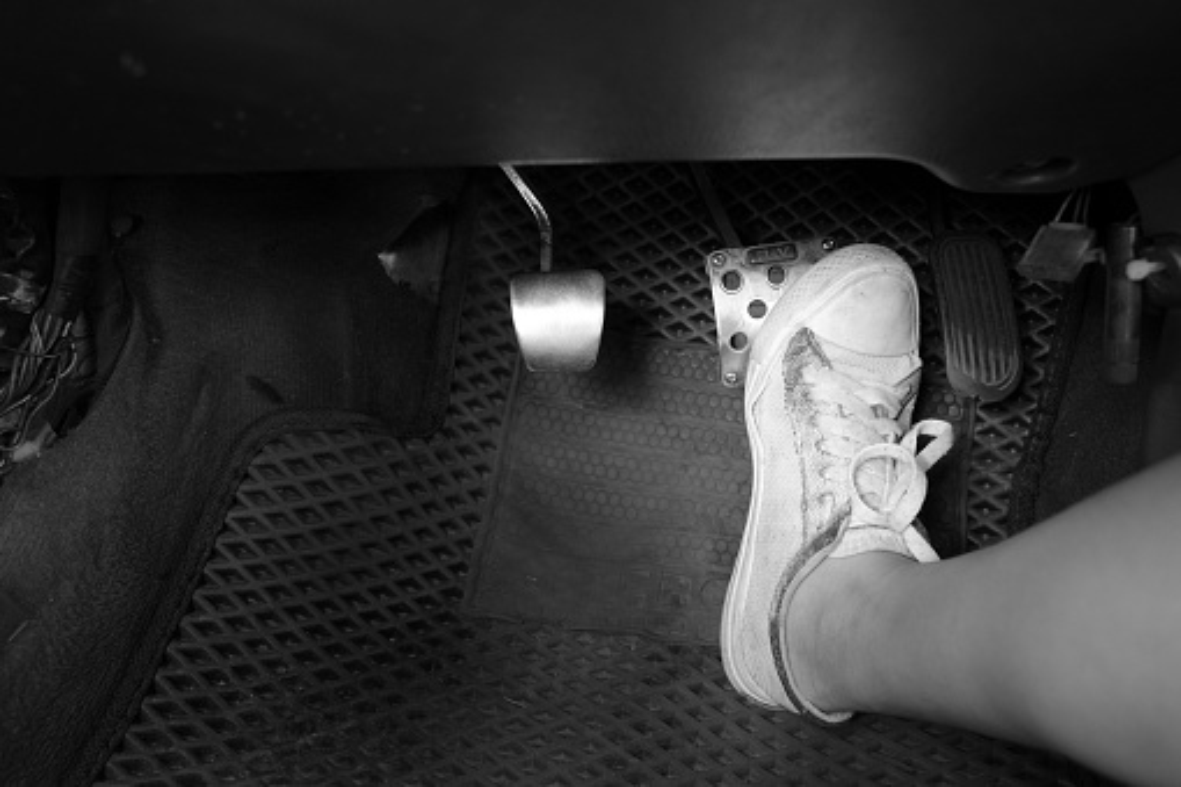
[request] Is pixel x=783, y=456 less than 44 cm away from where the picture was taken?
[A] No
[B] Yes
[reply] A
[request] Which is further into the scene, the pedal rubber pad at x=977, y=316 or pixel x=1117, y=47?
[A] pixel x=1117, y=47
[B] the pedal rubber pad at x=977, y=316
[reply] B
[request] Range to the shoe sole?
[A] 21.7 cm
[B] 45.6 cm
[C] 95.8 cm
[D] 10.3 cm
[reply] C
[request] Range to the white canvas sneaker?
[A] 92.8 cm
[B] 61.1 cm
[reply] A
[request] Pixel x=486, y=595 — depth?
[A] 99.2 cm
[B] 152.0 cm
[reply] A
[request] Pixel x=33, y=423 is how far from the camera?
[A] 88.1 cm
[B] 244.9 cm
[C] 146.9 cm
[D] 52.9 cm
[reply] A
